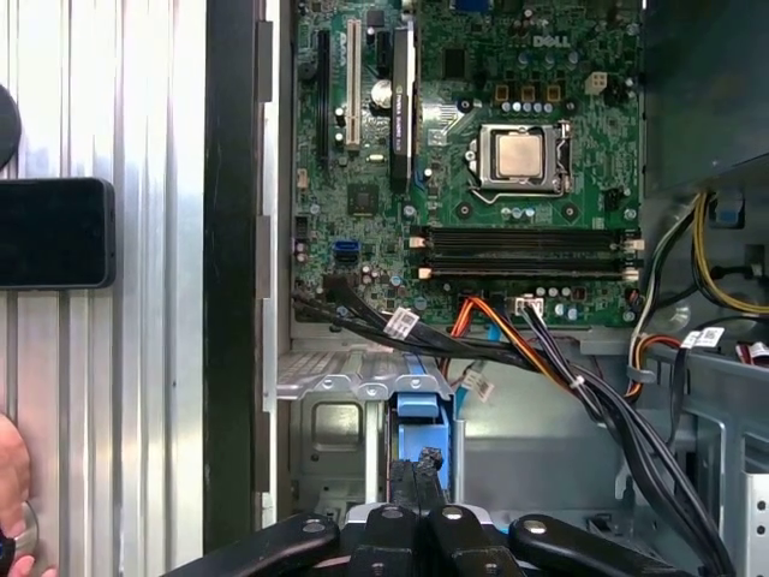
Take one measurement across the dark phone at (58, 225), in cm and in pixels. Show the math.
Physical size: about 8.0 cm
Opposite edges: (58, 178), (58, 290)
Apparent size = 290 - 178 = 112 px
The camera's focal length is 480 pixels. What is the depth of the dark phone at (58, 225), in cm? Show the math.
Depth = focal length * physical size / apparent size = 480 * 8.0 / 112 = 34.3 cm
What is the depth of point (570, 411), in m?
0.35
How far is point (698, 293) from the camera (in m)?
0.34
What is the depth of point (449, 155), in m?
0.34
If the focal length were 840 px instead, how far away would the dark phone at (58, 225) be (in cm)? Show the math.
Depth = focal length * physical size / apparent size = 840 * 8.0 / 112 = 60.0 cm
